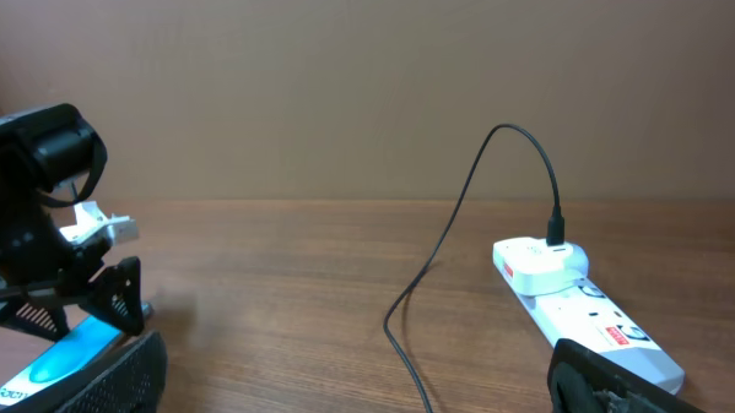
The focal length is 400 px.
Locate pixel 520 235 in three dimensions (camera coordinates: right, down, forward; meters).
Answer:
(0.190, 0.037, 0.498)

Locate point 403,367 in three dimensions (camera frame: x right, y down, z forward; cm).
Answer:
(3.0, 13.4, 32.9)

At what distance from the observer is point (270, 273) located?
48.8 centimetres

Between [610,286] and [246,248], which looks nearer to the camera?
[610,286]

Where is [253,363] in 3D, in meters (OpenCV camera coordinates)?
(-0.103, 0.141, 0.353)

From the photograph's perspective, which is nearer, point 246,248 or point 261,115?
point 246,248

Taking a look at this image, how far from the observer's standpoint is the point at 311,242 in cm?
55.4

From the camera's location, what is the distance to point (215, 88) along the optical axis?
0.664 metres

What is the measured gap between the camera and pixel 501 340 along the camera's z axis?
342 mm

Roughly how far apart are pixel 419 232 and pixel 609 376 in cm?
46.8

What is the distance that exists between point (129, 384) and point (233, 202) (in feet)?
2.249

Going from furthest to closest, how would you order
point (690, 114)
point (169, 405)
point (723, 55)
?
point (690, 114), point (723, 55), point (169, 405)

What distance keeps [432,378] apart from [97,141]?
366 millimetres

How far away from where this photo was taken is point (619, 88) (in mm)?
502

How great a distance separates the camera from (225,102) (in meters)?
0.671

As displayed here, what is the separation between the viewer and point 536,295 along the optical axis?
0.352 m

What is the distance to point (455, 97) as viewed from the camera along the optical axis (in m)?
0.562

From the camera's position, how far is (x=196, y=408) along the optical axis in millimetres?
313

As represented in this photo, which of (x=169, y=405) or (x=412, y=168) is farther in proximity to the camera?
(x=412, y=168)

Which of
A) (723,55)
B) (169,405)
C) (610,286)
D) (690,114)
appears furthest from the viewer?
(690,114)

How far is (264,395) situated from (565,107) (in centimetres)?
49.3

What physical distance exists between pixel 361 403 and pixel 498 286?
19.2 cm

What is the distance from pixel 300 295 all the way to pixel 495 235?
0.253 m
